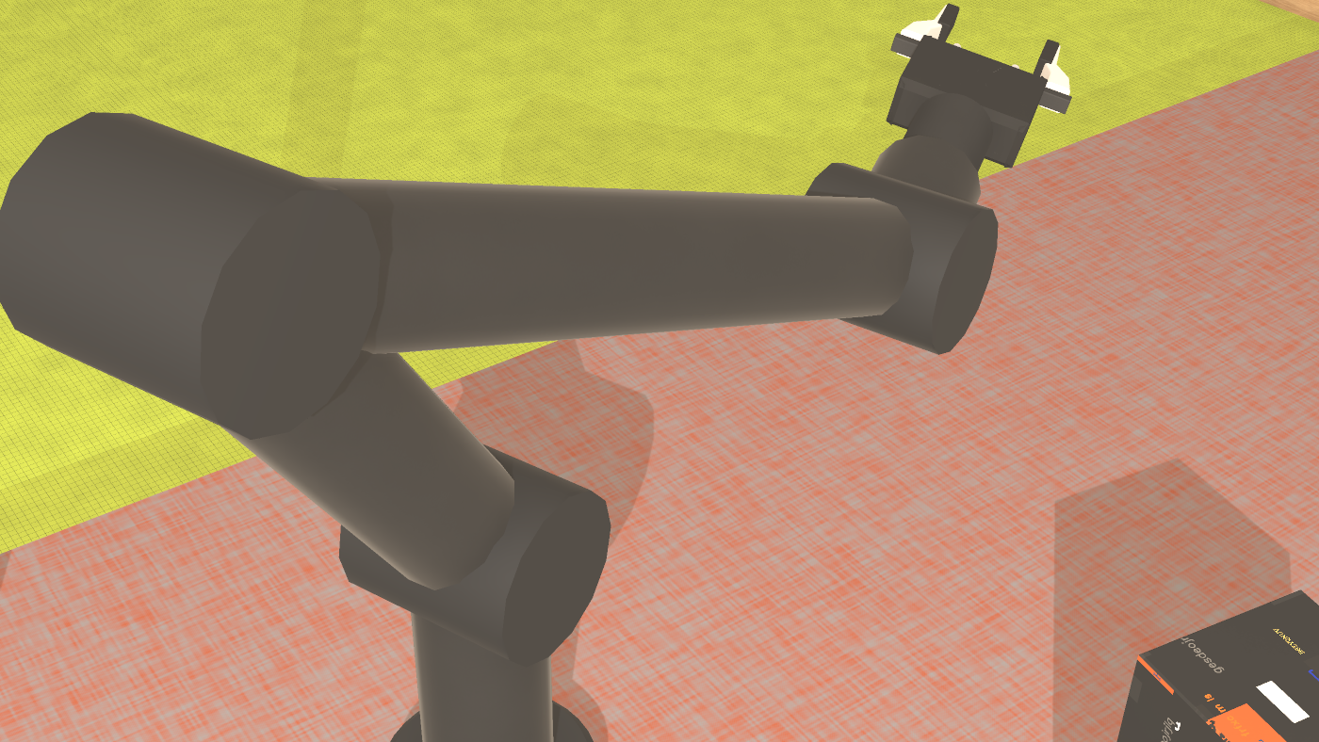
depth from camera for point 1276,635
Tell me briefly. 0.603 meters or so.
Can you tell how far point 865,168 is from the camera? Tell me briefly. It's 2.991 meters away.
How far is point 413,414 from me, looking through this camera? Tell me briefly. Estimated at 0.577 meters.
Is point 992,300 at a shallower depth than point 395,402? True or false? false
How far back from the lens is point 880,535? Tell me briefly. Roughly 0.947 meters from the viewpoint.
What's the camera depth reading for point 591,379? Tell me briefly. It's 1.055 meters away.
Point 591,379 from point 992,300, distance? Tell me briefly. About 0.268 meters, straight-line.
